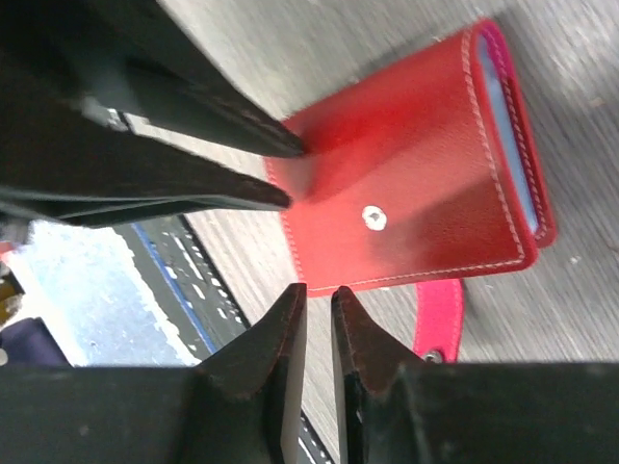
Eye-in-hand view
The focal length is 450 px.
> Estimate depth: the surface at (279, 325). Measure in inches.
4.1
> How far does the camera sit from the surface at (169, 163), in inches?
4.9
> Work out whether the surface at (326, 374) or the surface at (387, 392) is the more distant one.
surface at (326, 374)
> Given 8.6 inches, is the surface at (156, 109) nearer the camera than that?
yes
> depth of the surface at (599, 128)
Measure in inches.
5.1
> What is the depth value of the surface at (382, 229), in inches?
6.1
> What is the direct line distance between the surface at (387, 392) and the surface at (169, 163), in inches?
3.9
